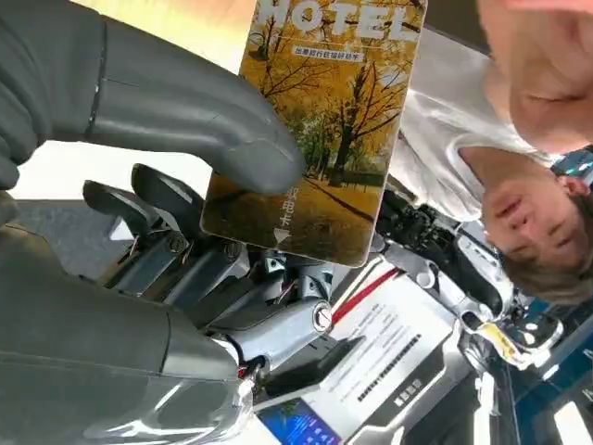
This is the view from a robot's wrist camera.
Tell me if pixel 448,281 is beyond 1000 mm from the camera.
yep
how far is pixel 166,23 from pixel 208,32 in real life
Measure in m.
Roughly 0.051 m in a straight line.
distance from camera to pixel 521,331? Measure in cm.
Looks like 199.1 cm.
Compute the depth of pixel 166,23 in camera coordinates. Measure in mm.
The camera is 348 mm from pixel 166,23.
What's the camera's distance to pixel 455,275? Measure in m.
1.946 m.
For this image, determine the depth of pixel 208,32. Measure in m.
The camera is 0.390 m from pixel 208,32.
